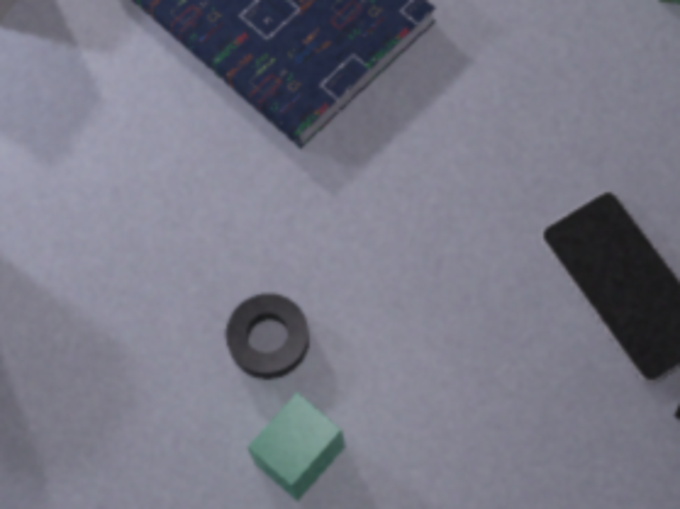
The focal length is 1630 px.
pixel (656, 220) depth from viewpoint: 130 cm
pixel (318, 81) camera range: 133 cm
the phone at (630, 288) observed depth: 127 cm
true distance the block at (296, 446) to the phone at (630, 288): 29 cm
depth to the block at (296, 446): 120 cm
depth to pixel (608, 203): 130 cm
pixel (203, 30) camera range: 135 cm
